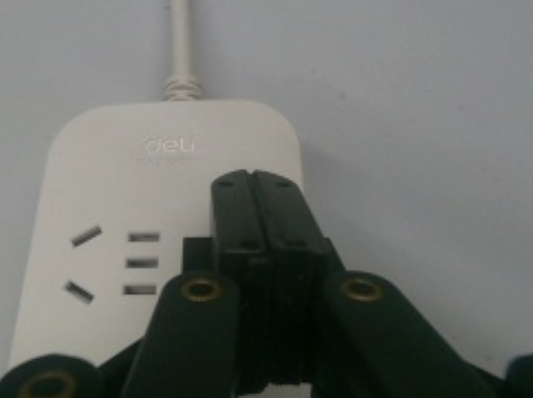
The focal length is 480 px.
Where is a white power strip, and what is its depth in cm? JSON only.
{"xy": [142, 155], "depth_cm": 13.7}
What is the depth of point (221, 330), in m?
0.063
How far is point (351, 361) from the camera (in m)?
0.061
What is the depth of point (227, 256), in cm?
7.7
